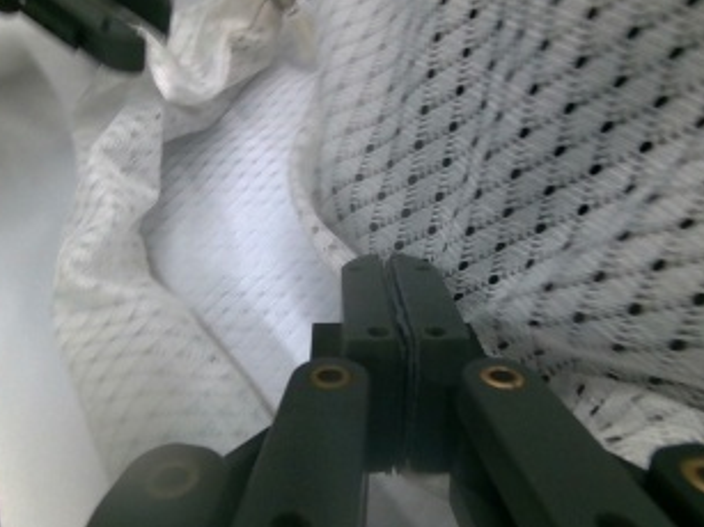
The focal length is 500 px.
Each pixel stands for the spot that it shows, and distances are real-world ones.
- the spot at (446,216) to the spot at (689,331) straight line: 0.048 m
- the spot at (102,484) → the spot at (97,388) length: 0.031 m
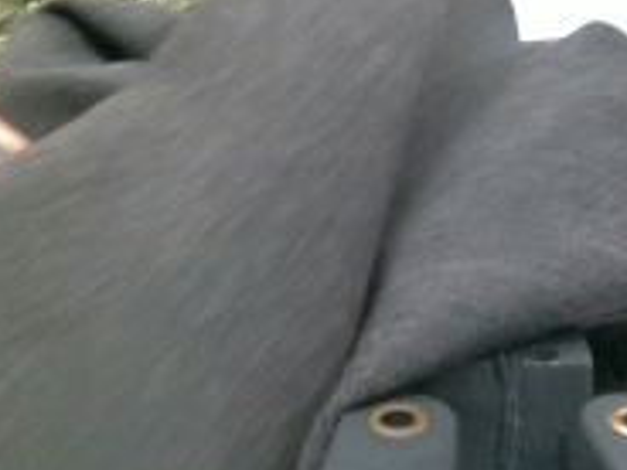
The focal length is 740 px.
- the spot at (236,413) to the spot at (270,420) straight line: 0.004 m
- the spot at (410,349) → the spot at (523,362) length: 0.013 m
